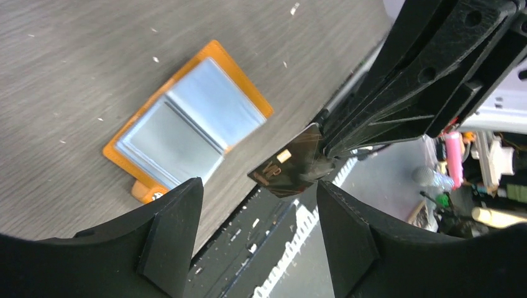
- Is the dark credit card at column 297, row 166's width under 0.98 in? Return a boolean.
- false
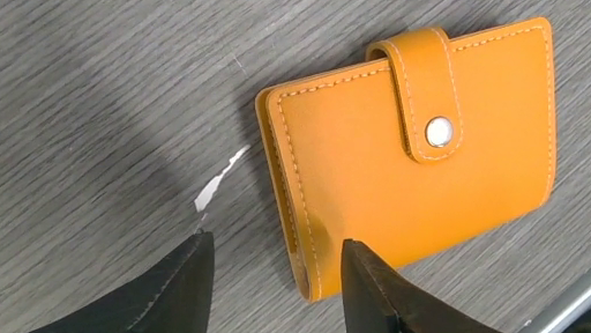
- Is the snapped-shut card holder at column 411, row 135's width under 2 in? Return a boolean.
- false
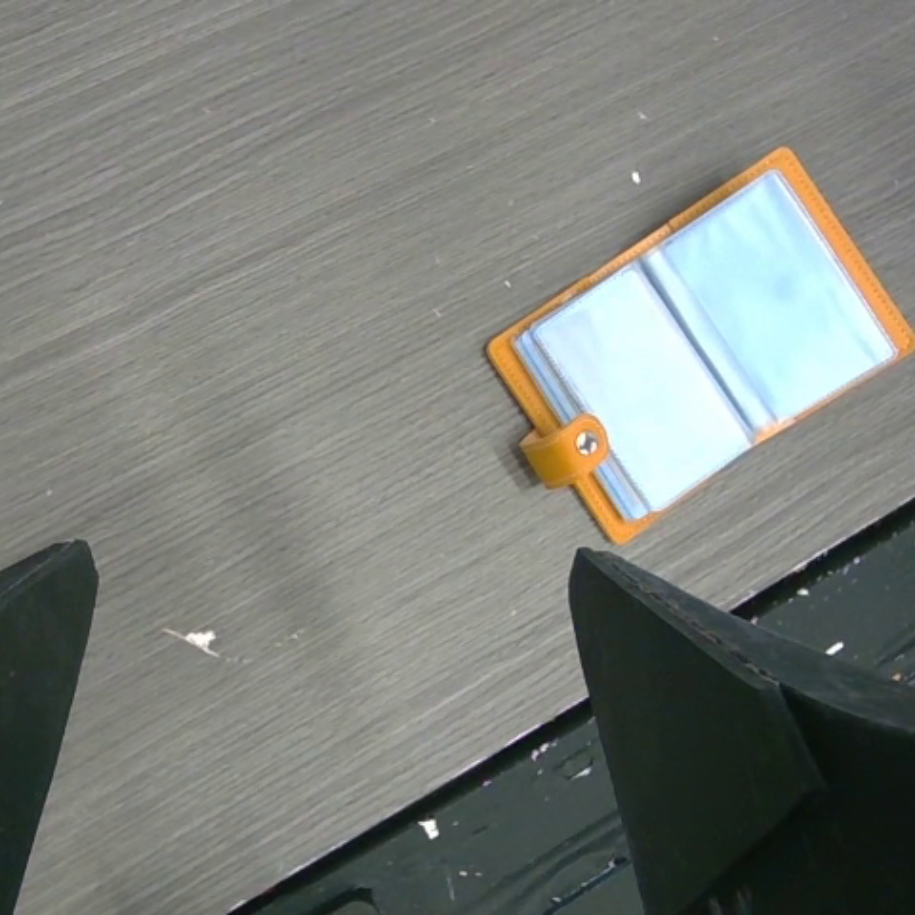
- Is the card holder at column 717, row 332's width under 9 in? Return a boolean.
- true
